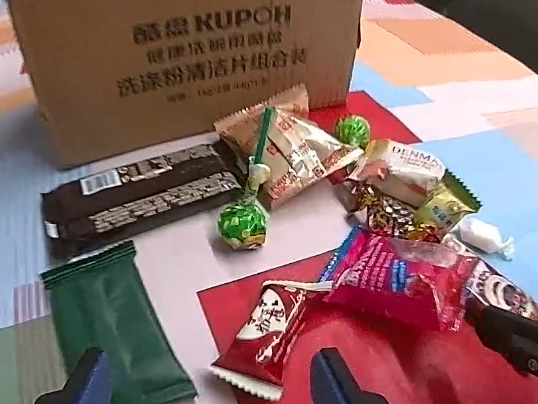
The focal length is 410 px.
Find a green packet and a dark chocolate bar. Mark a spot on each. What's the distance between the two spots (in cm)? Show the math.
Green packet: pixel (99, 298), depth ≈ 19.1 cm
Dark chocolate bar: pixel (102, 208), depth ≈ 22.2 cm
Offset in the image plane ≈ 4.7 cm
Depth offset = 22.2 - 19.1 = 3.1 cm
Distance = √(offset in the image plane² + depth offset²) = √(4.7² + 3.1²) = 5.6 cm
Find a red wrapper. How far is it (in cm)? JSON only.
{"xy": [253, 361], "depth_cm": 15.8}
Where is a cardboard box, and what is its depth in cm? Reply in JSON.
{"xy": [150, 28], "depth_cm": 21.1}
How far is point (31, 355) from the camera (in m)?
0.183
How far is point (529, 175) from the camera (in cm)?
24.5
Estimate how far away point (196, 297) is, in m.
0.199
